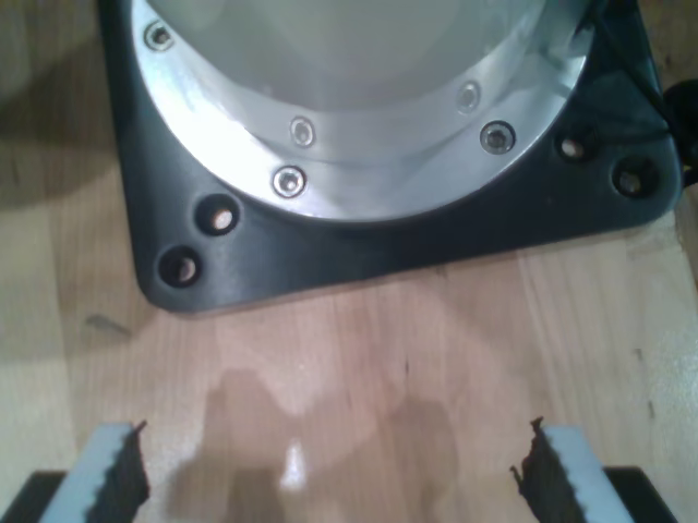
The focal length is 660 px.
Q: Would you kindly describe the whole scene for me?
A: A polished, round metal base with screws around its rim sits on a black plate with rounded corners and several holes, all resting on a light wooden surface. The tips of two grey and black gripper fingers come in from the bottom corners. Soft shadows and a small bright reflection fall on the wood between them.
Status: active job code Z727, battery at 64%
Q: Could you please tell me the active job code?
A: The active job code is Z727.
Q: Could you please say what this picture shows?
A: It shows a shiny round metal base bolted to a black plate on a wooden surface, with two gripper fingers at the bottom edge.
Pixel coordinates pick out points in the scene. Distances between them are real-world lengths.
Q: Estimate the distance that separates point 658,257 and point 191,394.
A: 128 mm
